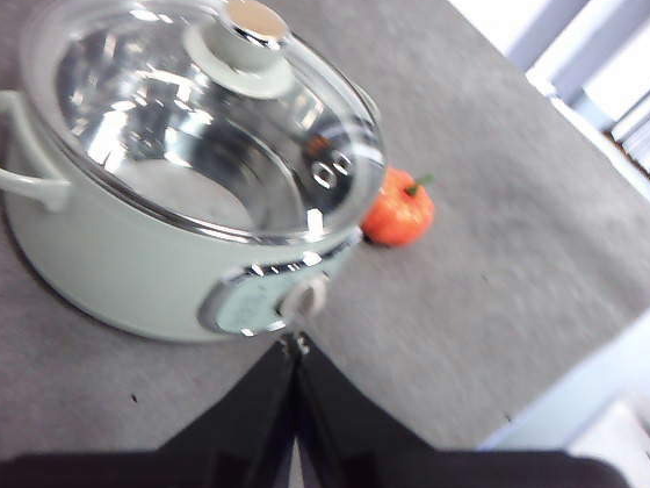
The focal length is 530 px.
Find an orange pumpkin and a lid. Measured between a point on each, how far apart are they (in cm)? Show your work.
Orange pumpkin: at (399, 216), depth ~ 51.1 cm
Lid: at (127, 109), depth ~ 40.3 cm
Difference across the image ~ 24.2 cm
Depth difference = 51.1 - 40.3 = 10.8 cm
Distance = sqrt(difference across the image**2 + depth difference**2) = sqrt(24.2**2 + 10.8**2) = 26.5 cm
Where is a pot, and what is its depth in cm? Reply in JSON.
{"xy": [190, 176], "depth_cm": 47.0}
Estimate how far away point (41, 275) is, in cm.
36.8
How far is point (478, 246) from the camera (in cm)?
60.9
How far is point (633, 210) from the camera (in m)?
0.84
